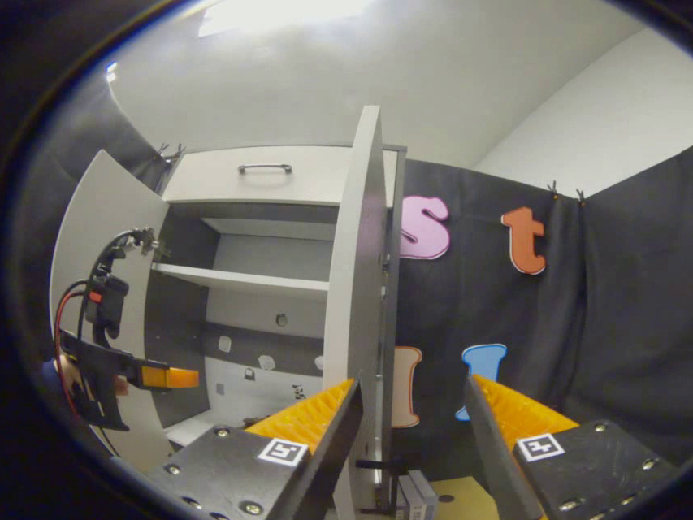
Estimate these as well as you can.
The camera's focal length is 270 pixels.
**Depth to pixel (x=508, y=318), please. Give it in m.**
The camera is 0.646 m from pixel (x=508, y=318).

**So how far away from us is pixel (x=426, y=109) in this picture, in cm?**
The camera is 141.4 cm from pixel (x=426, y=109).

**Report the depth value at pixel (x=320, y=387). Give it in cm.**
It's roughly 61.1 cm from the lens.

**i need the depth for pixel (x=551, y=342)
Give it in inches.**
It's roughly 22.4 in from the lens.

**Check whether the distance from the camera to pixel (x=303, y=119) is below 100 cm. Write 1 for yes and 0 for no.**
0

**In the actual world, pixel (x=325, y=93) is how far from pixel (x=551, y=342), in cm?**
Around 185.2 cm.

